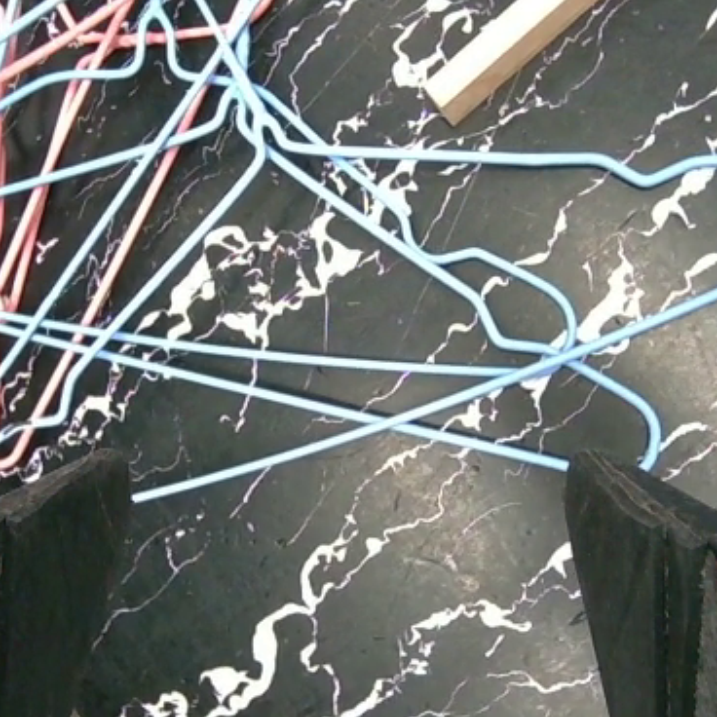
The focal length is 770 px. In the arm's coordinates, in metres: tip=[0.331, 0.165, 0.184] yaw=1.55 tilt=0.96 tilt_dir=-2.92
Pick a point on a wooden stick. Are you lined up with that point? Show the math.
Wooden stick: pixel (507, 37)
Spot straight below the gripper: (487, 435)
Error right in the image ≈ 0.013 m
Error up in the image ≈ 0.149 m
Image right, in the arm's axes = (cos(yaw), sin(yaw)) = (cos(1.55), sin(1.55)) = (0.021, 1.000)
Image up, in the arm's axes = (-sin(yaw), cos(yaw)) = (-1.000, 0.021)
Move = error right × image right + error up × image up = 0.013 × (0.021, 1.000) + 0.149 × (-1.000, 0.021) = (-0.149, 0.016) m
Goal = tip + move = (0.331, 0.165) + (-0.149, 0.016) = (0.182, 0.181) m
Distance to move = √((-0.149)² + 0.016²) = 0.150 m
Lined up (within 0.02 m)? 0.150 ≥ 0.02, so no
